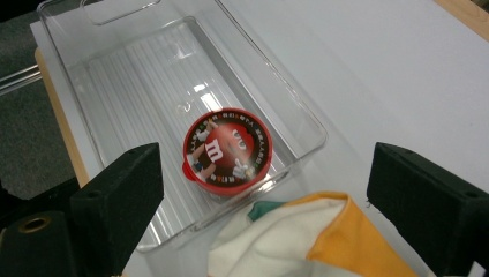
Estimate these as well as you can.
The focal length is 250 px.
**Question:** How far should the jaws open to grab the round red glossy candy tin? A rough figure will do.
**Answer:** About 6 cm

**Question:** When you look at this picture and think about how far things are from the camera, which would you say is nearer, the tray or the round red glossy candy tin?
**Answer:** The round red glossy candy tin

